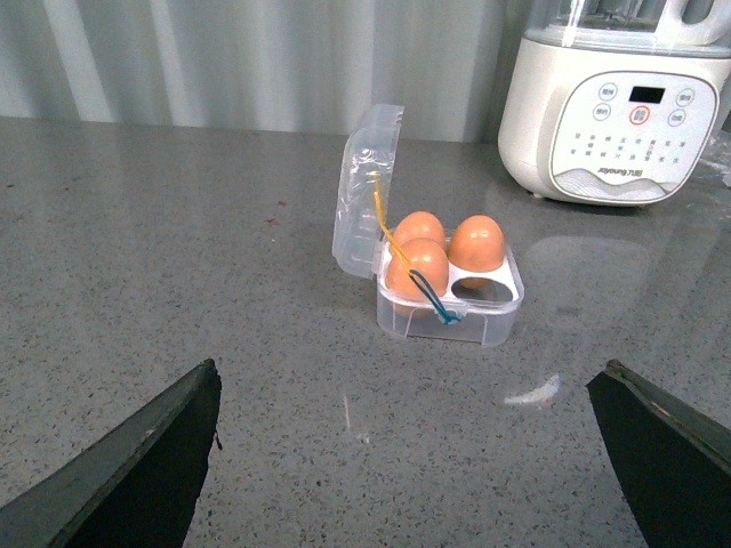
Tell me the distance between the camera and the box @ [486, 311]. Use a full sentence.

From the lens, the box @ [486, 311] is about 0.292m away.

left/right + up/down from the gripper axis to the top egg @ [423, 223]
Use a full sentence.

In the tool frame, pointing the fingers straight at the top egg @ [423, 223] calls for a shift of 0.035m to the right and 0.062m down.

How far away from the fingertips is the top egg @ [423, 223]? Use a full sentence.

The top egg @ [423, 223] is located 0.247m from the end effector's fingertips.

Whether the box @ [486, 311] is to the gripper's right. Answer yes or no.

Yes

